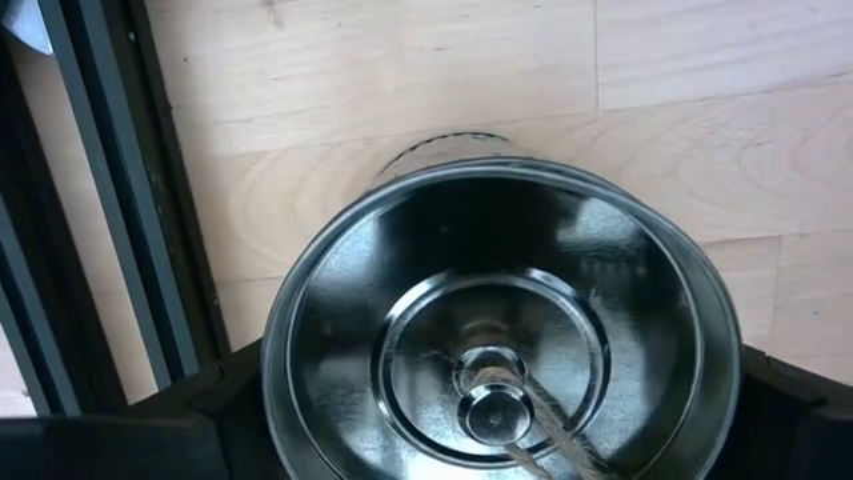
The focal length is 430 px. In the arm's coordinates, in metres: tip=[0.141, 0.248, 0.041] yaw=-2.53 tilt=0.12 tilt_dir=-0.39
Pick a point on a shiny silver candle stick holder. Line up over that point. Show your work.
Shiny silver candle stick holder: at (500, 320)
Spot straight below the gripper: (469, 319)
Gap right in the picture: about 0.004 m
Gap up in the picture: about 0.017 m
Picture right, in the arm's axes = (cos(yaw), sin(yaw)) = (cos(-2.53), sin(-2.53)) = (-0.819, -0.574)
Picture up, in the arm's axes = (-sin(yaw), cos(yaw)) = (0.574, -0.819)
Move = gap right * picture right + gap up * picture up = 0.004 * (-0.819, -0.574) + 0.017 * (0.574, -0.819) = (0.006, -0.016) m
Goal = tip + move = (0.141, 0.248) + (0.006, -0.016) = (0.147, 0.232) m
Distance to move = sqrt(0.006^2 + (-0.016)^2) = 0.017 m
Lined up before the move (within 0.02 m)? 0.017 < 0.02, so yes
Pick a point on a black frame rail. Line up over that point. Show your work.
Black frame rail: at (108, 200)
Spot straight below the gripper: (469, 319)
Gap right in the picture: about -0.117 m
Gap up in the picture: about 0.027 m
Picture right, in the arm's axes = (cos(yaw), sin(yaw)) = (cos(-2.53), sin(-2.53)) = (-0.819, -0.574)
Picture up, in the arm's axes = (-sin(yaw), cos(yaw)) = (0.574, -0.819)
Move = gap right * picture right + gap up * picture up = -0.117 * (-0.819, -0.574) + 0.027 * (0.574, -0.819) = (0.111, 0.045) m
Goal = tip + move = (0.141, 0.248) + (0.111, 0.045) = (0.252, 0.293) m
Distance to move = sqrt(0.111^2 + 0.045^2) = 0.120 m
Lined up before the move (within 0.02 m)? 0.120 >= 0.02, so no
